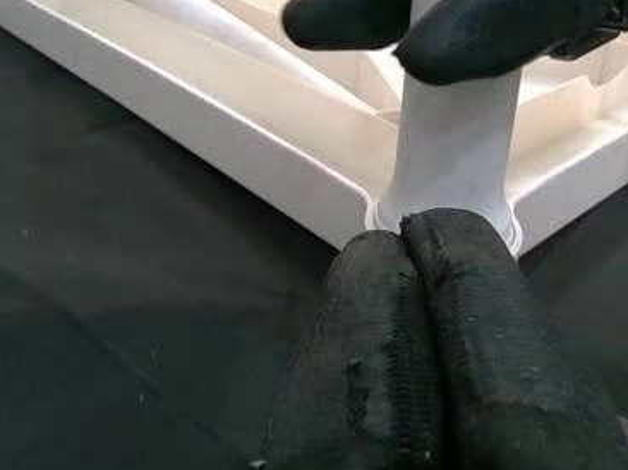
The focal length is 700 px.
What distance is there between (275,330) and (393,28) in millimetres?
120

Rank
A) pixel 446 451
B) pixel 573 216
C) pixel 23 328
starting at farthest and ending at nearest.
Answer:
pixel 573 216
pixel 23 328
pixel 446 451

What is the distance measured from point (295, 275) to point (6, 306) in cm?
11.2

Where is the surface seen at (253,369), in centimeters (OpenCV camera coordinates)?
(-2.1, 4.7, 25.4)

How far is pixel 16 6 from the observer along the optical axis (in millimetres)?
471

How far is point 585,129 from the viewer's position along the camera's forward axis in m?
0.403

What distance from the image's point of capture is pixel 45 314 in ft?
0.907

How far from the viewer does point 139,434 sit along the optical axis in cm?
23.2

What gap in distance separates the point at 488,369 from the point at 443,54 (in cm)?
12.6

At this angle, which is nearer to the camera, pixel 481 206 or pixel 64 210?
pixel 481 206

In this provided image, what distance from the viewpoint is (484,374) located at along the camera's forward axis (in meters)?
0.063

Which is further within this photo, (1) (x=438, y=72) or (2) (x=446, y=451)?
(1) (x=438, y=72)

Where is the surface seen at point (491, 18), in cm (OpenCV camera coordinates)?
(4.6, -5.6, 17.6)

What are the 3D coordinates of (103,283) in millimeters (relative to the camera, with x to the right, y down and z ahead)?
(-84, 19, 291)

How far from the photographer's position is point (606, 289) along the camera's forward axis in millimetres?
299

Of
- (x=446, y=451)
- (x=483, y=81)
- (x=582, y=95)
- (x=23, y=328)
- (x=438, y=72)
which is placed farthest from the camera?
(x=582, y=95)

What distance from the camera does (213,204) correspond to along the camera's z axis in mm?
339

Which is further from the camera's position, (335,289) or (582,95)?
(582,95)

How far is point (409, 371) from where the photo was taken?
6.5cm

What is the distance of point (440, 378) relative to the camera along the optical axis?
0.066 m

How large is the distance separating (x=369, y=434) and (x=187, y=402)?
0.192 metres

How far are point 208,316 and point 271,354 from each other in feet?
0.105

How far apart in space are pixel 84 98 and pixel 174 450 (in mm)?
269
